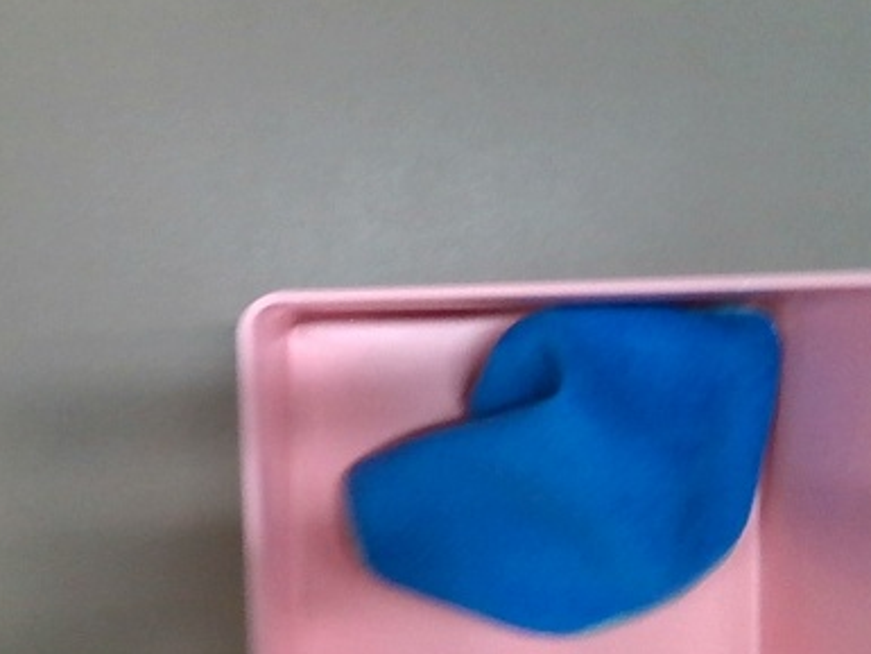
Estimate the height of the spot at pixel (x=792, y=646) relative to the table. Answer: It's 3 cm up.
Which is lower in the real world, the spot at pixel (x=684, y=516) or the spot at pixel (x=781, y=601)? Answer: The spot at pixel (x=781, y=601) is lower.
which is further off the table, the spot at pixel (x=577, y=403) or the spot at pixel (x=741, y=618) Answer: It's the spot at pixel (x=577, y=403).
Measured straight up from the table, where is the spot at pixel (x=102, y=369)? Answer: Its height is 0 cm.
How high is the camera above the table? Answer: The camera is at 41 cm.
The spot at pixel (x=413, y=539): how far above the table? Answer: It's 2 cm up.
